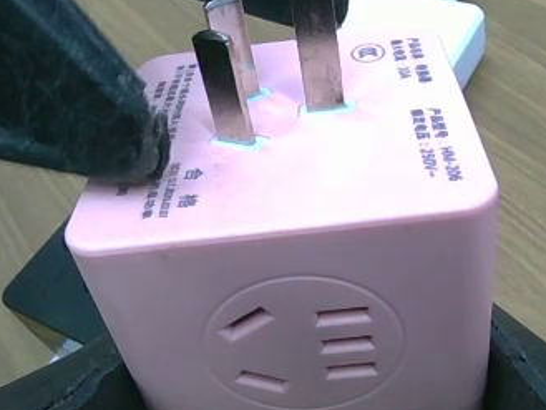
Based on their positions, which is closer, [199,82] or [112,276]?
[112,276]

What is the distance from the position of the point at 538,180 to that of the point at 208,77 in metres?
0.234

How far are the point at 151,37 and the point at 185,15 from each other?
0.089 feet

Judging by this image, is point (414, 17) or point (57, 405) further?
point (414, 17)

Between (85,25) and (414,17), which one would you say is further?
(414,17)

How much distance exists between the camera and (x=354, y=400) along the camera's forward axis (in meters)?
0.106

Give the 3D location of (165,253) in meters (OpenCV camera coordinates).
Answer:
(-0.014, 0.006, 0.088)

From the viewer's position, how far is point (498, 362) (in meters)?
0.103

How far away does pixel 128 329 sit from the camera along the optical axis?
9.8 centimetres

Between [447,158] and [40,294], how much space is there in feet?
0.468

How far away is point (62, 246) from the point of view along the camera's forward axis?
20.6 centimetres

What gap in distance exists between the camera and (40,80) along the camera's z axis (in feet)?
0.288

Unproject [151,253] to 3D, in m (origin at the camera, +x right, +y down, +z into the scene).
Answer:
(-0.016, 0.006, 0.088)

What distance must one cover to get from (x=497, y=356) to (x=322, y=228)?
0.138 feet

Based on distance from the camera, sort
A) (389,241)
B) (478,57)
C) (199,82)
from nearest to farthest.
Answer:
(389,241), (199,82), (478,57)

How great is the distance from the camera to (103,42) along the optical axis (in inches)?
3.47

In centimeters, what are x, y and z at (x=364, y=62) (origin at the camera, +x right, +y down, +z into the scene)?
(1.6, -2.6, 11.7)

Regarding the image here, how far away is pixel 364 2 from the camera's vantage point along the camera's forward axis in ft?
1.176

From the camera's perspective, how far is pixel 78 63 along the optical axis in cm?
8.5

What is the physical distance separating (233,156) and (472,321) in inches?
1.70

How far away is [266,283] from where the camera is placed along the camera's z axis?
91 millimetres

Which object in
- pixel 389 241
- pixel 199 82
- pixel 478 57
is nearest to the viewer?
pixel 389 241

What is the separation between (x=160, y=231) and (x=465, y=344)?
0.159ft
